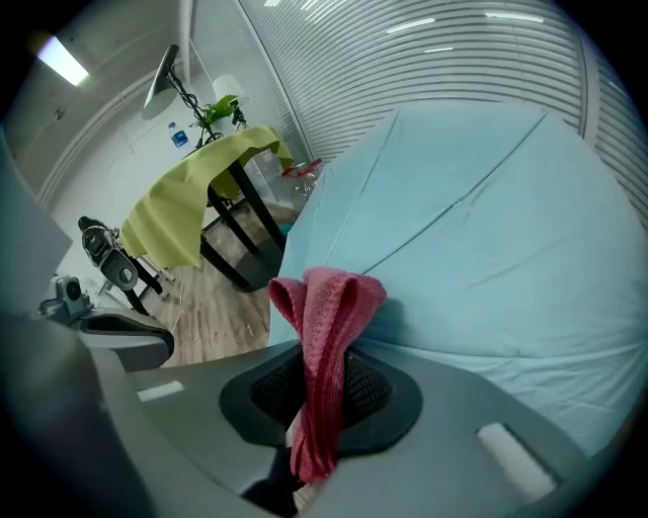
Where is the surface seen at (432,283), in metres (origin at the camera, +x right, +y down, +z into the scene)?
(0.071, 0.016, 0.087)

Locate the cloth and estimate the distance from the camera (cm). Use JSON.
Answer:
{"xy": [330, 314], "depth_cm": 7.9}

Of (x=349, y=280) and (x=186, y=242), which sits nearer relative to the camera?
(x=349, y=280)

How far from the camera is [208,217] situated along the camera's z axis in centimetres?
241.4

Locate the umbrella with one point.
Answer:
(485, 234)

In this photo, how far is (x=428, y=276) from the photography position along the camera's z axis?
9.1 centimetres

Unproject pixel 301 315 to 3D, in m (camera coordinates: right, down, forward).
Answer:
(-0.015, 0.037, 0.098)

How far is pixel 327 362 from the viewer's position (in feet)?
0.250

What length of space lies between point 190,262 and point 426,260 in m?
0.667

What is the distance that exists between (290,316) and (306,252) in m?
0.157

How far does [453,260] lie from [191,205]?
2.048 ft

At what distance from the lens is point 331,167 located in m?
0.338

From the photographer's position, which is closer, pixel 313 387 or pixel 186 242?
pixel 313 387

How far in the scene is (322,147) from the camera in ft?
2.445

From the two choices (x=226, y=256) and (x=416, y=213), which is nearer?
(x=416, y=213)

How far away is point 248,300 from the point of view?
93.4 cm

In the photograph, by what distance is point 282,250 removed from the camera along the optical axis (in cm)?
110.4

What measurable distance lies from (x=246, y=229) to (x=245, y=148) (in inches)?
59.73

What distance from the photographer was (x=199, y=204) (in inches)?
15.71
